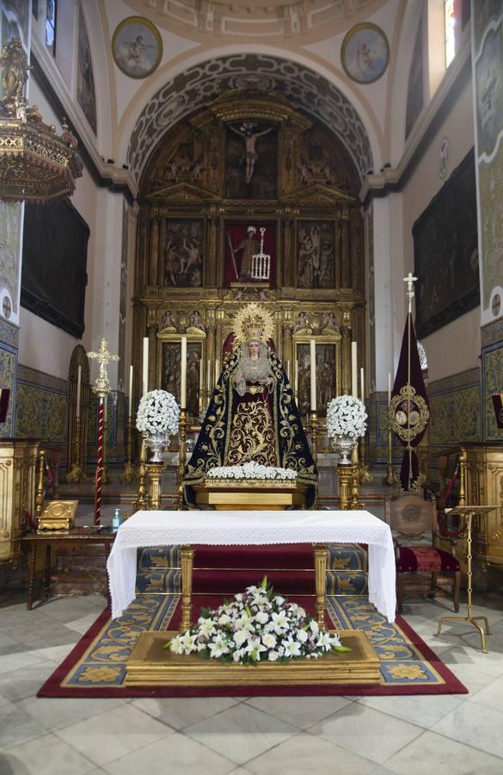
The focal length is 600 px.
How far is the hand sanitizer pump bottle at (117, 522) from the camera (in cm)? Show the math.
Edge pixels: (119, 509), (114, 532)
Actual size ≈ 23.8 cm
Size in pixels = √((119 - 114)² + (532 - 509)²) = 24 px
Distance = focal length × actual size / size in pixels = 600 × 23.8 / 24 = 595.0 cm
